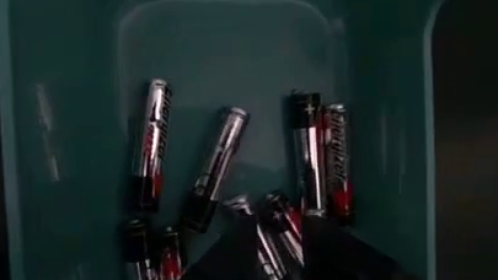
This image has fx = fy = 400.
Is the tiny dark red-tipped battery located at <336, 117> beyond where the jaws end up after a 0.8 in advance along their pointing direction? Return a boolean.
True
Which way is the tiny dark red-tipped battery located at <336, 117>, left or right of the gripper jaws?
Going by the photo, right.
